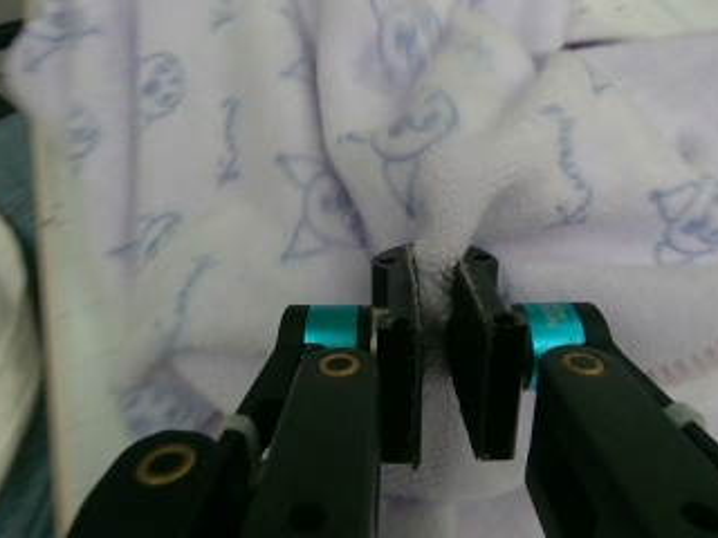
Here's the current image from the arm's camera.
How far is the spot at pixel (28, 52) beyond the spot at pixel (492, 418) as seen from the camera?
10.4cm.
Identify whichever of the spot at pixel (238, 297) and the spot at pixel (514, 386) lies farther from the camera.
The spot at pixel (238, 297).
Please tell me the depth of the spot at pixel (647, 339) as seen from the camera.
11.1cm.
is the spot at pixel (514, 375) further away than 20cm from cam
Nope.
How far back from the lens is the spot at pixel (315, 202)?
16.1cm.
